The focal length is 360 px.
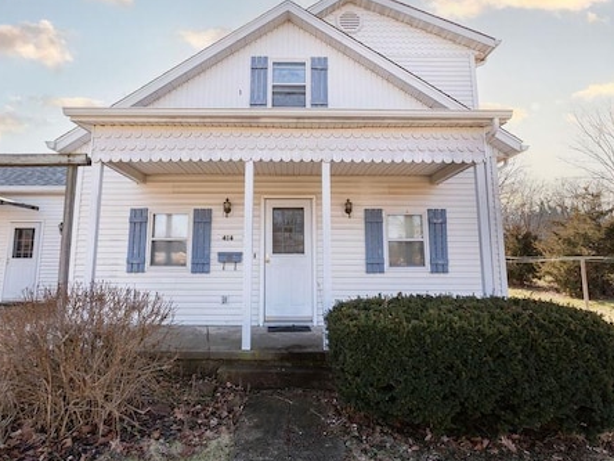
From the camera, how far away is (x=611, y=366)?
11.0ft

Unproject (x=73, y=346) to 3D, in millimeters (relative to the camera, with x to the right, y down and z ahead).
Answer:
(-2216, 1093, 3429)

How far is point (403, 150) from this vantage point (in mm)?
5370

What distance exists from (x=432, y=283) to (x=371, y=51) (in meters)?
4.57

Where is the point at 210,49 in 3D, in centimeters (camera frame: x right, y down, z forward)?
(-183, -344, 664)

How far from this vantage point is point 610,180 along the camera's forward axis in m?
19.1

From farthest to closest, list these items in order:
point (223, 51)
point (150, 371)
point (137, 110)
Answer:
point (223, 51) → point (137, 110) → point (150, 371)

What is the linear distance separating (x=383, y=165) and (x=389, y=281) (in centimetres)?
223

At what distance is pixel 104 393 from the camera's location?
11.5 ft

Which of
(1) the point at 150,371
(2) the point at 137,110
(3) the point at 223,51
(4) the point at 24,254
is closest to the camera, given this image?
(1) the point at 150,371

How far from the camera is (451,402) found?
10.8 ft

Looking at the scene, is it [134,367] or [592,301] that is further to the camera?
[592,301]

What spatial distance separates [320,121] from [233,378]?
3.66 meters

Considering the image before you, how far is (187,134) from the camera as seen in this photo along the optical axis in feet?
17.0

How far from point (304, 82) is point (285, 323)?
4.66m

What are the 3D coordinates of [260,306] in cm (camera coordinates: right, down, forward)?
(-88, 140, 687)

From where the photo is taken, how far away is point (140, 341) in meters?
3.72

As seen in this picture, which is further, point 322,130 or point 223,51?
point 223,51

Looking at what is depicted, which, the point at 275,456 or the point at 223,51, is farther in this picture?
the point at 223,51

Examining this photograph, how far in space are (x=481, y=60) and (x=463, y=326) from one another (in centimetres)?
761

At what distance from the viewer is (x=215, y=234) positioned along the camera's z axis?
7005 mm

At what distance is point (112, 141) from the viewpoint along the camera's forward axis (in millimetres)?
5127

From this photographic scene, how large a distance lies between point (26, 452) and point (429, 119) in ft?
19.3
